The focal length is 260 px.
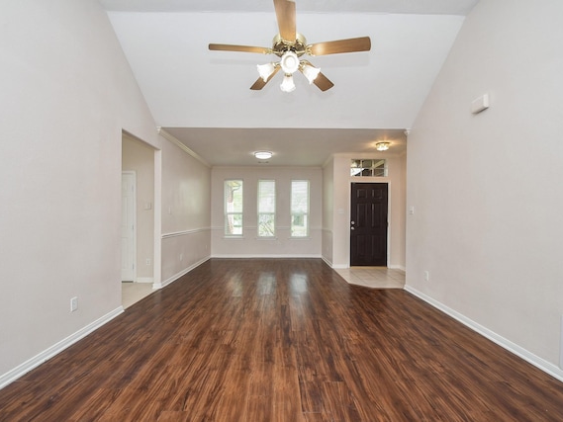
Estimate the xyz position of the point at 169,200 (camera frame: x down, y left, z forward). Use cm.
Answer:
(-19, 198, 475)

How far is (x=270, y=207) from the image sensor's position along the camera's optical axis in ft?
25.3

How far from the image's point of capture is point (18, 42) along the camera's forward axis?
1963 millimetres

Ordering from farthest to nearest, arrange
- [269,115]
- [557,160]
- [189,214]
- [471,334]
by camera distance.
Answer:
1. [189,214]
2. [269,115]
3. [471,334]
4. [557,160]

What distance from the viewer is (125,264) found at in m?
4.75

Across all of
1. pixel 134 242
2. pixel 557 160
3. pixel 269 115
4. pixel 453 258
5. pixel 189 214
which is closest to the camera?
pixel 557 160

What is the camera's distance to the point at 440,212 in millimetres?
3352

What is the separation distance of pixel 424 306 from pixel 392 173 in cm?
349

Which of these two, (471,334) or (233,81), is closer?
(471,334)

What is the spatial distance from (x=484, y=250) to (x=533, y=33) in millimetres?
1923

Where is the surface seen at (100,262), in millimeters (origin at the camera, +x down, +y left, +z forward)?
(551, 1935, 2887)

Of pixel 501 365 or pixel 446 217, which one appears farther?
pixel 446 217

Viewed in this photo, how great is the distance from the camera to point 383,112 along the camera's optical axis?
3930mm

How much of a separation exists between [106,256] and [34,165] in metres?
1.24

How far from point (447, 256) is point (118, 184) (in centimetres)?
408

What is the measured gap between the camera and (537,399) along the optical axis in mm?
1666

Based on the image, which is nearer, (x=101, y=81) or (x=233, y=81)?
(x=101, y=81)

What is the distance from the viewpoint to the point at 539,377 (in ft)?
6.24

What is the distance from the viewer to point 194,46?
3.15m

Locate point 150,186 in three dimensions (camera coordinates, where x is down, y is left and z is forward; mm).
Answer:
(-432, 2273, 4679)

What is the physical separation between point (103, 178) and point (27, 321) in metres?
1.48

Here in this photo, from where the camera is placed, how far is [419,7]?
2.76m

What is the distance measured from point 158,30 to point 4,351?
326 centimetres
